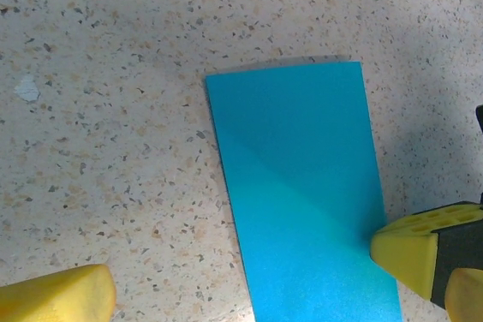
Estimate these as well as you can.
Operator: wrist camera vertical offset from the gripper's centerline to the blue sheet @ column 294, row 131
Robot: Up: 0.1 centimetres
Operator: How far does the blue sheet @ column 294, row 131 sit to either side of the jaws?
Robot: Right: 0.8 centimetres
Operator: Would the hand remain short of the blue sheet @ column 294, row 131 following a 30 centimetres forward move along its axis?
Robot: No
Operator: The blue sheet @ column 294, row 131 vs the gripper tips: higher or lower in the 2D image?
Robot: Higher
